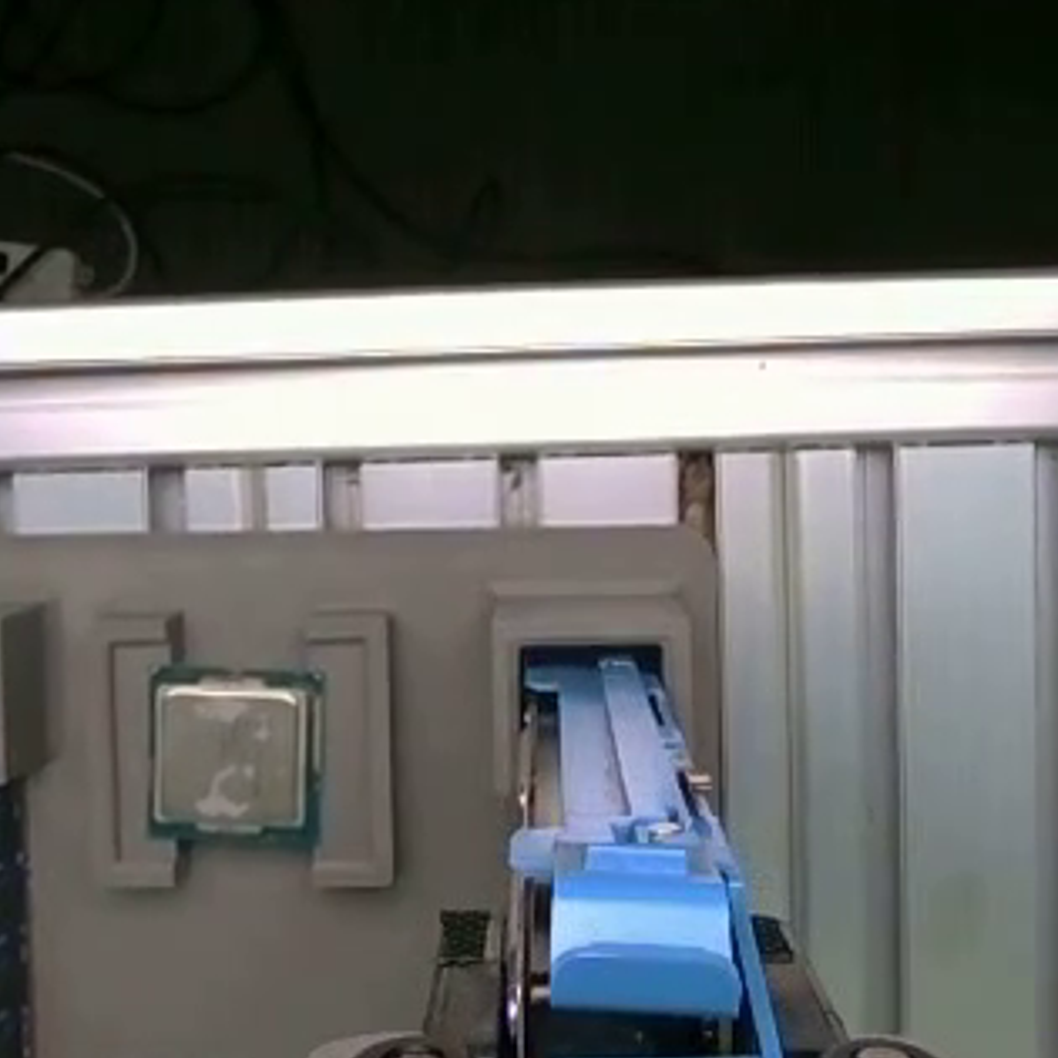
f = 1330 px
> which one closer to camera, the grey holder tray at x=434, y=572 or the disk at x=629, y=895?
That's the disk.
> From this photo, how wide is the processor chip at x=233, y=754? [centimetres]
The processor chip at x=233, y=754: about 4 centimetres.
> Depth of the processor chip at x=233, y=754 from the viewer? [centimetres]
Estimated at 28 centimetres.
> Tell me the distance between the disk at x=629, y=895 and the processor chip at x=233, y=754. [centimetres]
About 17 centimetres apart.
